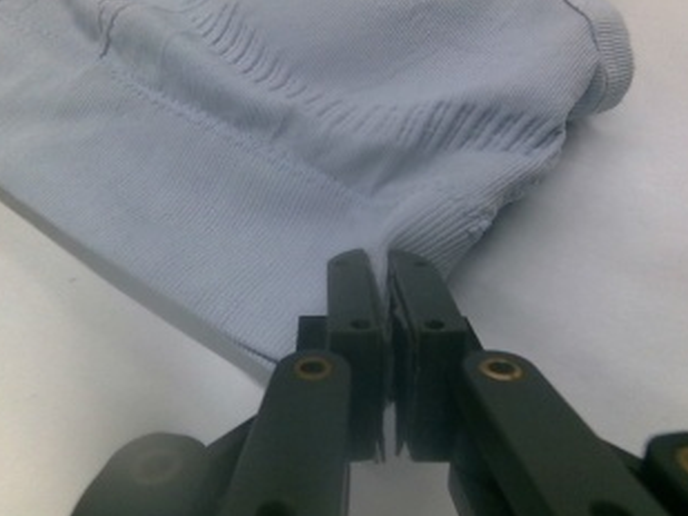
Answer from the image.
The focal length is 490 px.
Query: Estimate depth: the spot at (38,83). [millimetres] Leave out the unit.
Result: 173
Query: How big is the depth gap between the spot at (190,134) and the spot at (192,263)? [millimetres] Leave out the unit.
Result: 24
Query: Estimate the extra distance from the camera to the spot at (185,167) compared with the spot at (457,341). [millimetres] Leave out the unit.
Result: 72
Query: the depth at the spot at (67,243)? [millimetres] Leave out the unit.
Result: 150
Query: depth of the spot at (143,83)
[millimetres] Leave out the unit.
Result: 164
